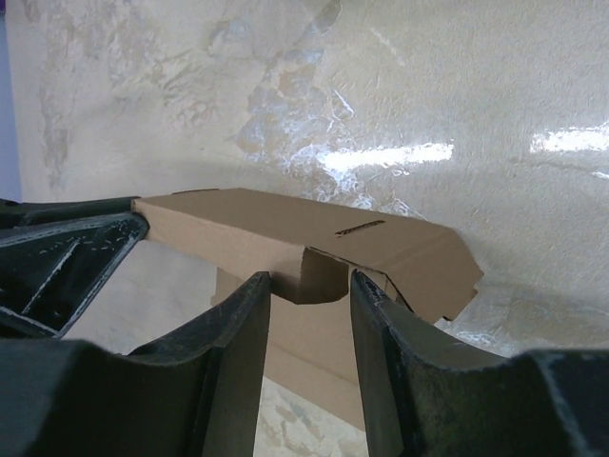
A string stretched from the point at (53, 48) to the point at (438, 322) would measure 531 millimetres.
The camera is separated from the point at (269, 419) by 279 millimetres.
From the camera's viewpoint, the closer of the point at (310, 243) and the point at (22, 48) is the point at (310, 243).
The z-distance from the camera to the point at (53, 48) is 449 millimetres.
